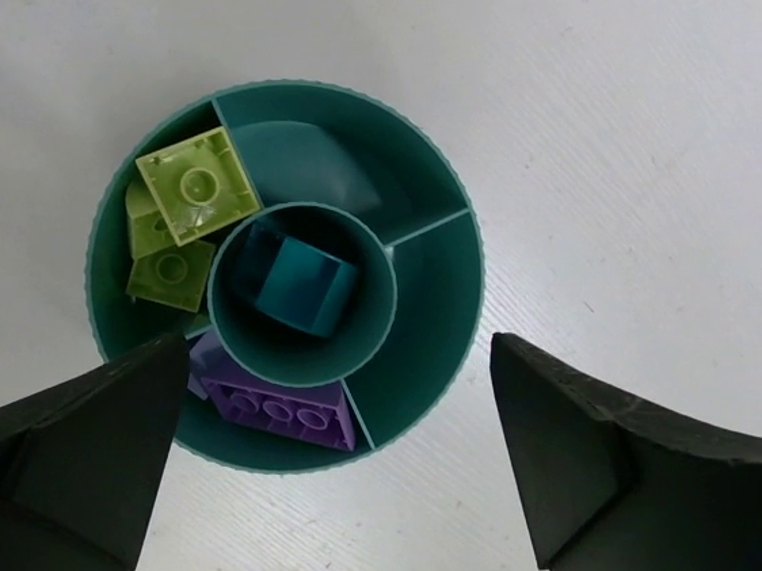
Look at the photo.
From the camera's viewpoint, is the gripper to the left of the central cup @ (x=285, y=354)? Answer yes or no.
No.
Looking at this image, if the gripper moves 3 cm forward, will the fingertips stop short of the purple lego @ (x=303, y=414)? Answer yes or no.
No.
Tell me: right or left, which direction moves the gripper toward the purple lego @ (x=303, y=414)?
Left.
